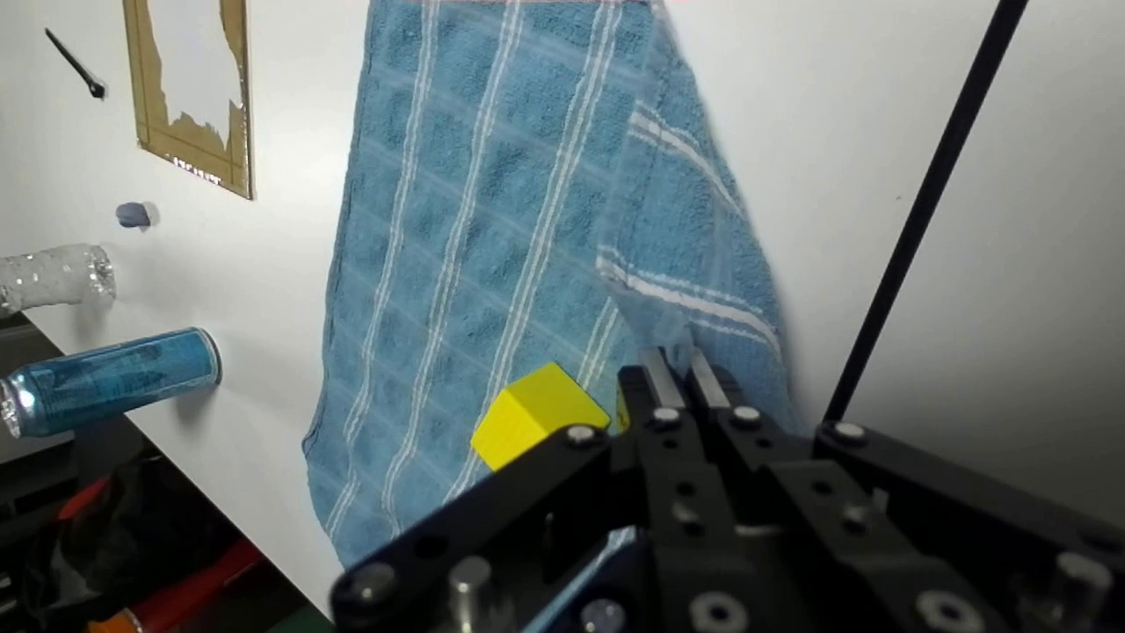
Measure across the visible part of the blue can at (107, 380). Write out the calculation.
Actual size: about 6.3 cm
Opposite edges: (99, 349), (117, 414)
Apparent size = sqrt((117 - 99)^2 + (414 - 349)^2) = 67 px
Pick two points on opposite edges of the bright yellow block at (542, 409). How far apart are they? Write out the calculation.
Actual size: about 6.7 cm
Opposite edges: (473, 436), (585, 393)
Apparent size = sqrt((585 - 473)^2 + (436 - 393)^2) = 120 px
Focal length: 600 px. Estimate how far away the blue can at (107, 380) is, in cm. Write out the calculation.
Distance = focal length * actual size / apparent size = 600 * 6.3 / 67 = 56.4 cm
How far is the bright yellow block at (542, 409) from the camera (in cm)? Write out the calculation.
Distance = focal length * actual size / apparent size = 600 * 6.7 / 120 = 33.5 cm
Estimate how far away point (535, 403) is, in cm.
32.0
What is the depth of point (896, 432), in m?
0.254
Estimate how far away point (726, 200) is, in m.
0.270
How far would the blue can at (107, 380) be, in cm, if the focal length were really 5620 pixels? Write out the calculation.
Distance = focal length * actual size / apparent size = 5620 * 6.3 / 67 = 528.4 cm
